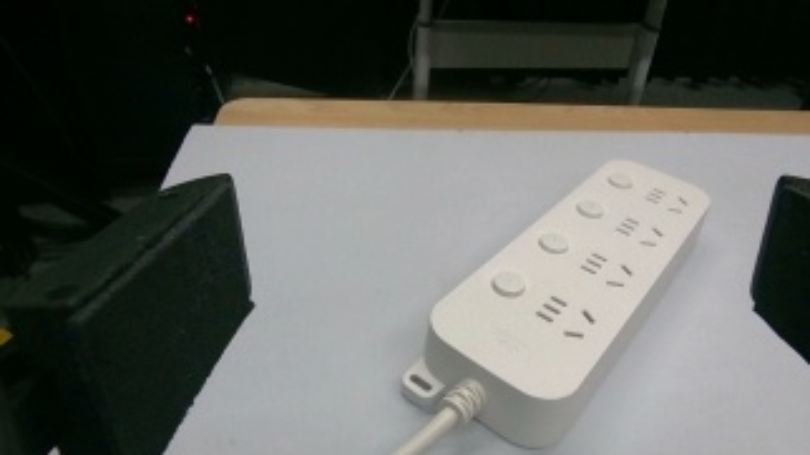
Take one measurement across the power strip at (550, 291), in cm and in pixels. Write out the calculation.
Physical size ≈ 7.1 cm
Edges: (497, 255), (624, 341)
Apparent size = √((624 - 497)² + (341 - 255)²) = 153 px
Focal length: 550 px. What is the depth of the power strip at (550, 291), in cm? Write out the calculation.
Depth = focal length · physical size / apparent size = 550 · 7.1 / 153 = 25.5 cm
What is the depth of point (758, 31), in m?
2.578
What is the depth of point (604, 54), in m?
1.963
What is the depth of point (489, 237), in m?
0.331
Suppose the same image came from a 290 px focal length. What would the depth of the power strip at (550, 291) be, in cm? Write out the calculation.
Depth = focal length · physical size / apparent size = 290 · 7.1 / 153 = 13.5 cm
